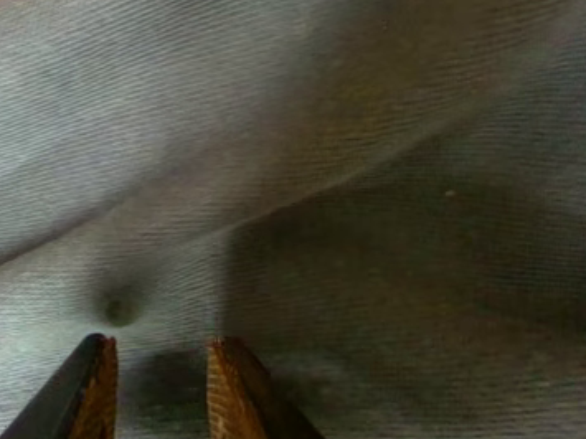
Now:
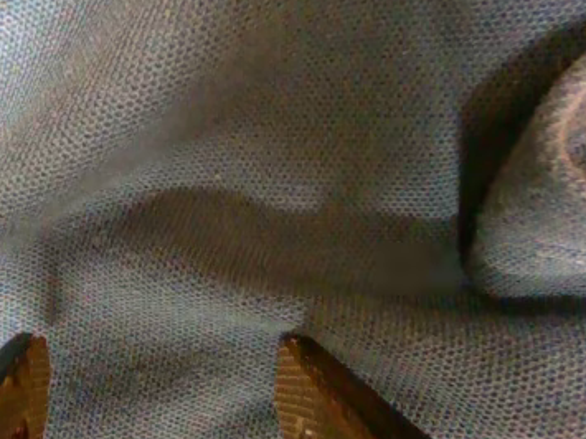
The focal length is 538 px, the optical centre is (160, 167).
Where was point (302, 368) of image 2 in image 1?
on the gripper
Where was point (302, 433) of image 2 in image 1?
on the gripper
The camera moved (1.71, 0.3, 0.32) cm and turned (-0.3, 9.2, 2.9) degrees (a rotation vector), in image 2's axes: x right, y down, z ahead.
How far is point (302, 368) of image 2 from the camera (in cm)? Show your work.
Same point in image 1: it moves with the camera, so can't triangulate
Estimated depth ≈ 8.0 cm
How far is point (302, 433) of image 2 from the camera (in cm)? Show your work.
Same point in image 1: it moves with the camera, so can't triangulate
Estimated depth ≈ 8.1 cm
